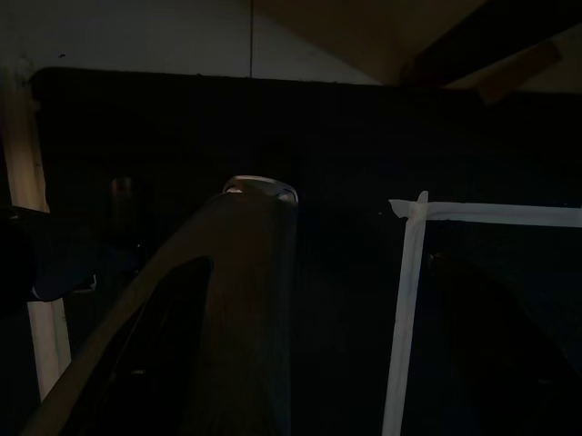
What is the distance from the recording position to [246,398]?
0.324 feet

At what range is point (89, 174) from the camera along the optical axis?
0.608 meters

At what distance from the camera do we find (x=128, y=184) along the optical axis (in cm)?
61.1

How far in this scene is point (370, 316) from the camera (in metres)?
0.668

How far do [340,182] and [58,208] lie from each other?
1.571ft

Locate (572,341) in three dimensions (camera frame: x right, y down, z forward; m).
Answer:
(0.530, 0.242, 0.689)

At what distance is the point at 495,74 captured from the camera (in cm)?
59.9

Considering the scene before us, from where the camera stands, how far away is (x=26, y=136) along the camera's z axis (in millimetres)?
598

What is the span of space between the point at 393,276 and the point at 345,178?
19.8cm

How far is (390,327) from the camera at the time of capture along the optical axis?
674mm

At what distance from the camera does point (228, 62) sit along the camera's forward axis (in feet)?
1.932

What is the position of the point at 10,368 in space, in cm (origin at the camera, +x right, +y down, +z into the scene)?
(-51.7, 28.6, 67.6)

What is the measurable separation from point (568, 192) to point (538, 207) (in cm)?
5.7

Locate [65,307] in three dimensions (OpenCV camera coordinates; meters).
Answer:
(-0.405, 0.169, 0.657)

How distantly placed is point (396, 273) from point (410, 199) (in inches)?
5.33

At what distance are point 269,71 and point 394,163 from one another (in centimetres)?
25.6

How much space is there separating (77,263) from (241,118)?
1.097ft

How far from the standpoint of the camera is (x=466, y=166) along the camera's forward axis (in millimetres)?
623
